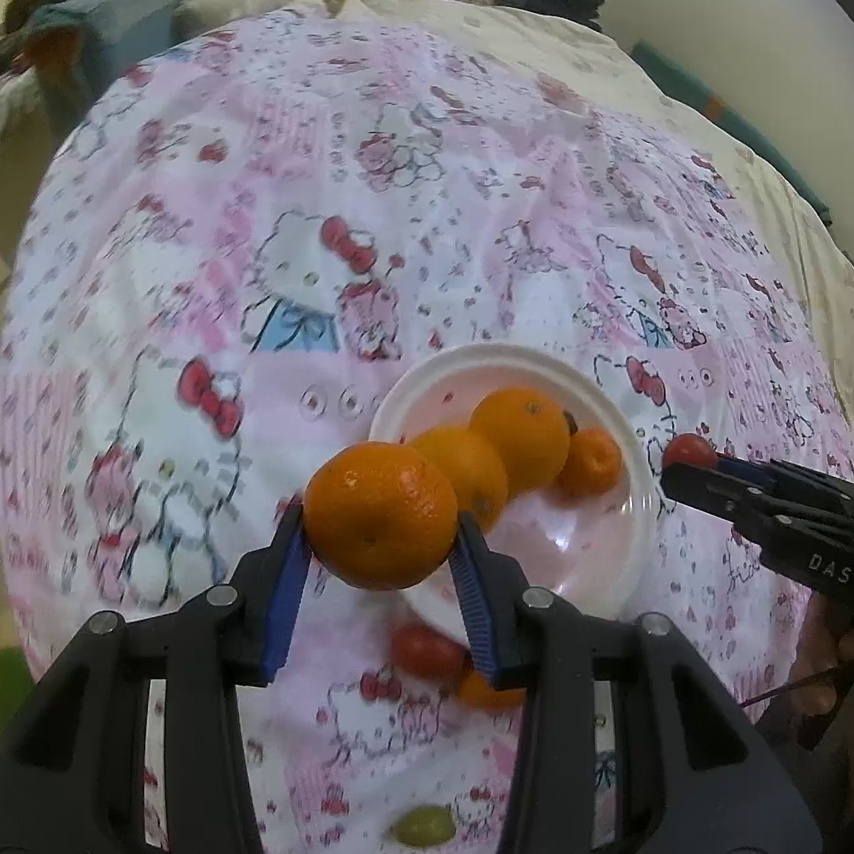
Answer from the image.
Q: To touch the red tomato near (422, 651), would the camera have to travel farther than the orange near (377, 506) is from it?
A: yes
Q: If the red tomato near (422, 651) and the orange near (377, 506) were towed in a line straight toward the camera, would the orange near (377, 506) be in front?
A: yes
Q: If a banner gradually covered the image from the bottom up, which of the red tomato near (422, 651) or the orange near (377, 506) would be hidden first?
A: the red tomato
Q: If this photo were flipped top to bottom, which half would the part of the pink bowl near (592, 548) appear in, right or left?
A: right
